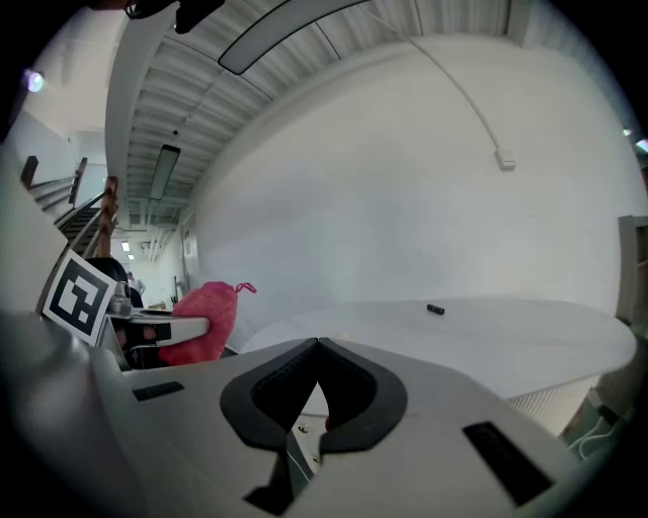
Question: How far off is the spot at pixel x=379, y=282 from whoever took this picture in centimetres? Digits only.
Answer: 67.2

Question: the depth at the spot at pixel x=332, y=238 in centimetres? Digits only.
Answer: 77.0

Question: Where along the depth axis is the spot at pixel x=321, y=225, counting from the camera in centimetres? Digits only.
Answer: 79.5

